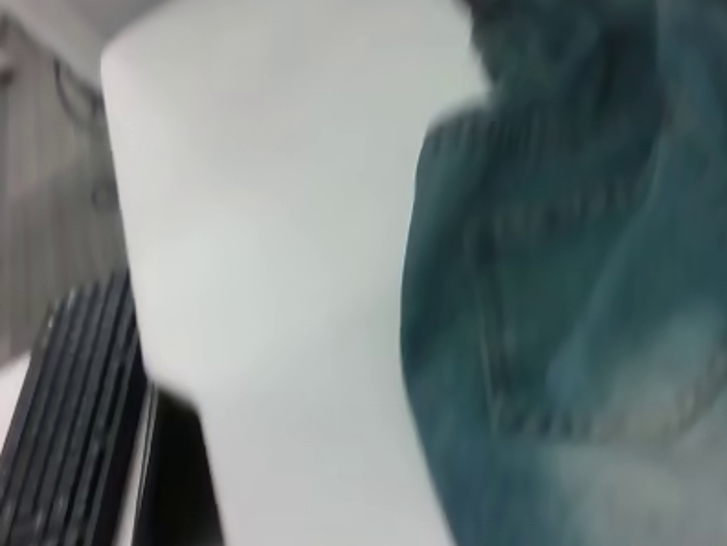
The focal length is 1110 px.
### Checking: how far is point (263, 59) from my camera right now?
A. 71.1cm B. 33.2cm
A

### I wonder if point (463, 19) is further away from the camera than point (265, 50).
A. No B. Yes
A

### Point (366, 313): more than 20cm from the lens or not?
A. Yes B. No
A

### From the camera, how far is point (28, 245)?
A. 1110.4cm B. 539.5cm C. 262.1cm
C

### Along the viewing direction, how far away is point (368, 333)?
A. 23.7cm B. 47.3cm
B

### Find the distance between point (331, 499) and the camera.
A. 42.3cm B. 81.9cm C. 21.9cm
A

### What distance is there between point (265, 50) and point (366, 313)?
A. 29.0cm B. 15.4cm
A

